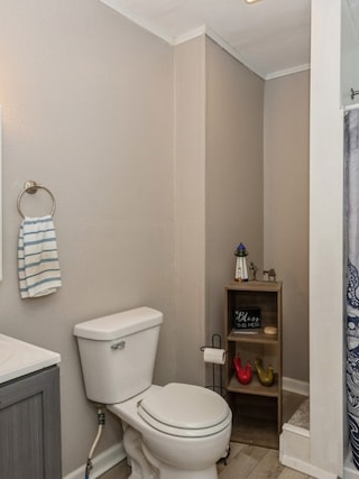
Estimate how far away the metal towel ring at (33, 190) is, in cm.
158.7
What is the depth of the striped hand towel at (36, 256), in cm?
157.2
